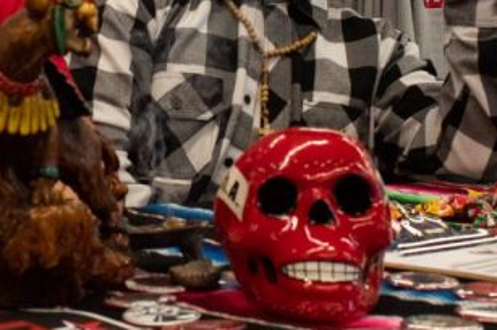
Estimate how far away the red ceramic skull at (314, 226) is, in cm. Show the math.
Edges: (306, 127), (306, 324)
Real span ≈ 15.2 cm
Apparent span = 324 - 127 = 197 px
Focal length ≈ 1260 px
Distance = focal length · real span / apparent span = 1260 · 15.2 / 197 = 97.2 cm
